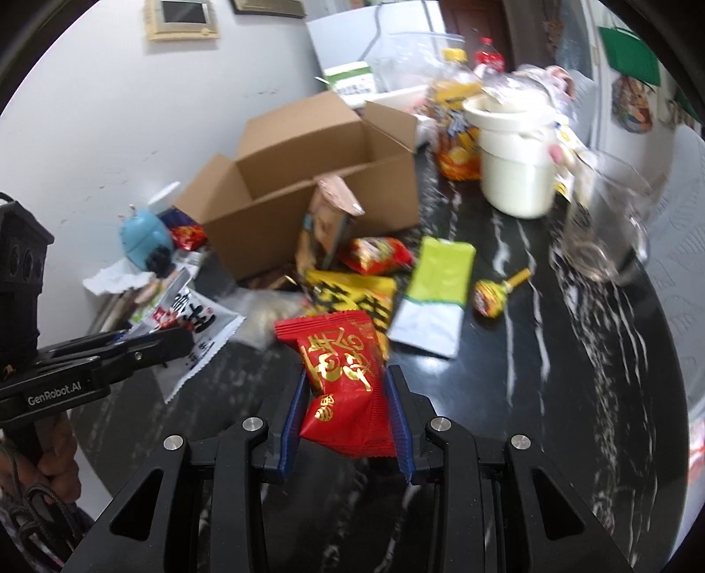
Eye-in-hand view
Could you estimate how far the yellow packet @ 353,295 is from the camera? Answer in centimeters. 20.7 centimeters
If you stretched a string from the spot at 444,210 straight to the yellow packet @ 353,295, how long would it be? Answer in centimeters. 18.6 centimeters
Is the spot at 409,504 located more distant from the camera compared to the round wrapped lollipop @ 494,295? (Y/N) N
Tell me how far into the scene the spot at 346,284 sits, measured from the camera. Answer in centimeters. 21.7 centimeters
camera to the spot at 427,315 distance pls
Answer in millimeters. 204 millimeters
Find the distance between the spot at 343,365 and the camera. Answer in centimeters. 11.0 centimeters
